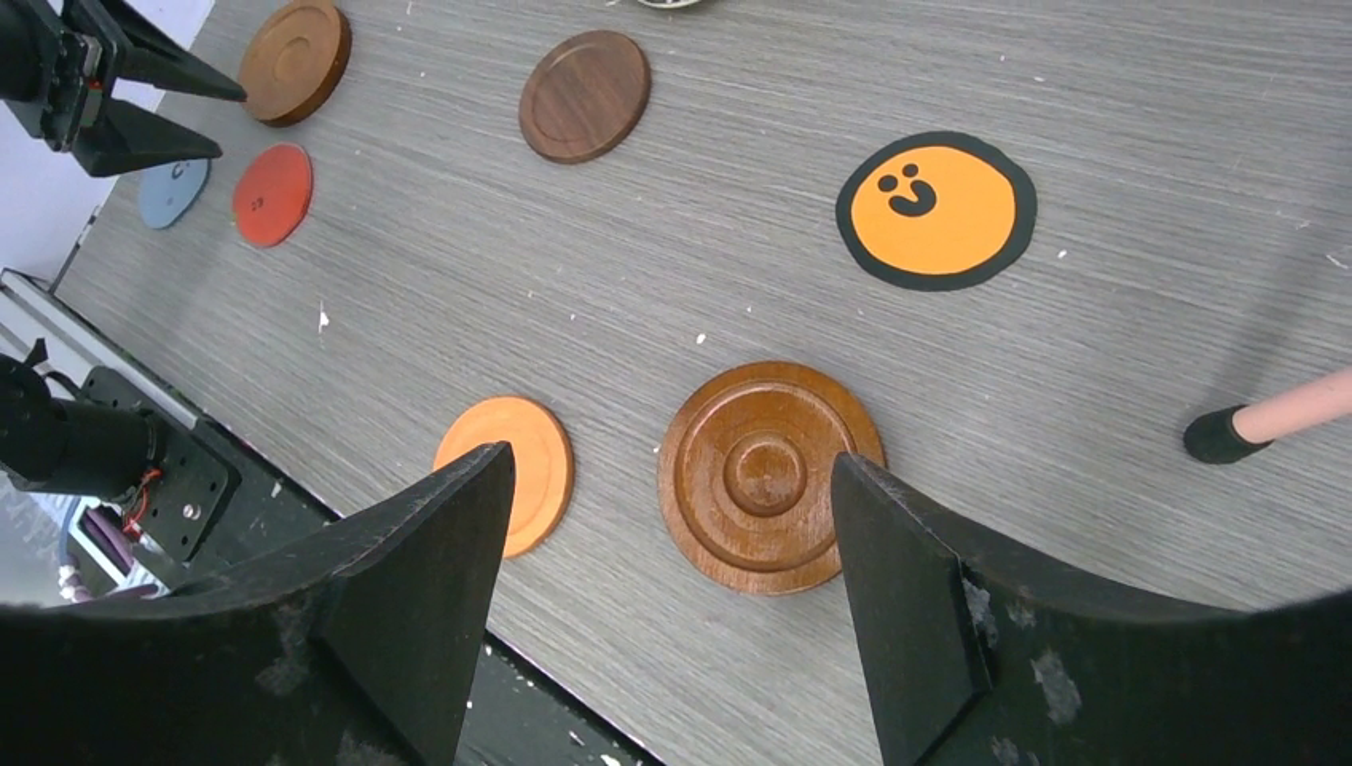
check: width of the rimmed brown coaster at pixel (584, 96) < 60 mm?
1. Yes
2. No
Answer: 2
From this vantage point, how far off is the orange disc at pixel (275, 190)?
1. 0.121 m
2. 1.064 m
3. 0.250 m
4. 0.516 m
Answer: 4
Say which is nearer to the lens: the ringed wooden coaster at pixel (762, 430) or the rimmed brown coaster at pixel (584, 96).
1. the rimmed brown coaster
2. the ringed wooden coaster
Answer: 2
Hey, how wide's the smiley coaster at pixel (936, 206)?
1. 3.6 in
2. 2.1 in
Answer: 1
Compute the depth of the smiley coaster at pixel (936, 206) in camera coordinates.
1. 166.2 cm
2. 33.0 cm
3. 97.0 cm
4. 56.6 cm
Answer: 2
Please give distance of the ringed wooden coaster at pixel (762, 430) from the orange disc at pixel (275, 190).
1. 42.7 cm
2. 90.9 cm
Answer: 1
